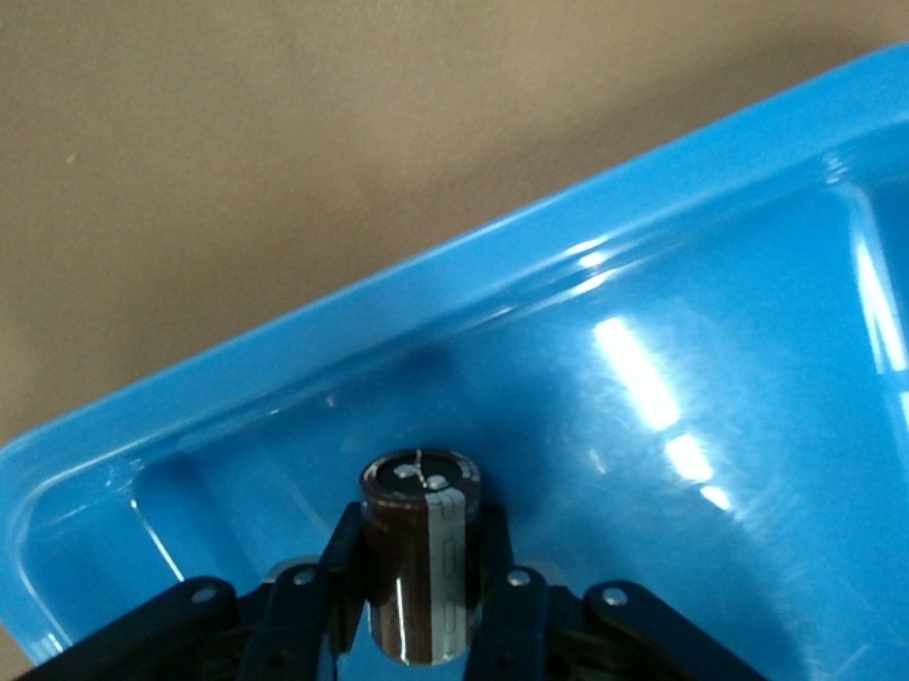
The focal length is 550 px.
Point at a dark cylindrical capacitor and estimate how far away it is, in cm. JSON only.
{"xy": [421, 493], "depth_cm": 13.1}
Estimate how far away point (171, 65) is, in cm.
13.1
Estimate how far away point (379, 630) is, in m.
0.138
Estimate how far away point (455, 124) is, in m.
0.133
